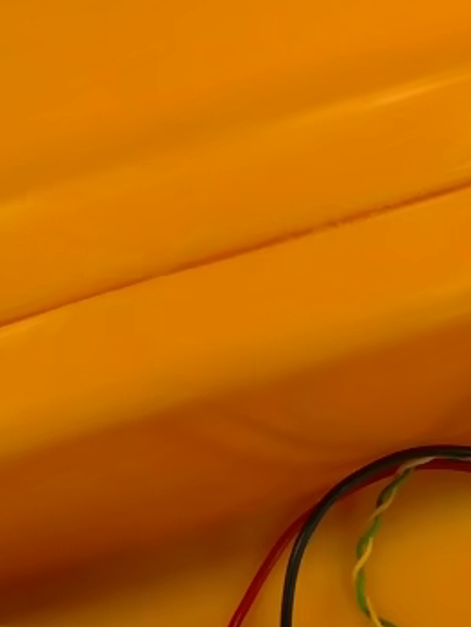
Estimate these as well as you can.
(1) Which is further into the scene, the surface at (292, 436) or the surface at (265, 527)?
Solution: surface at (265, 527)
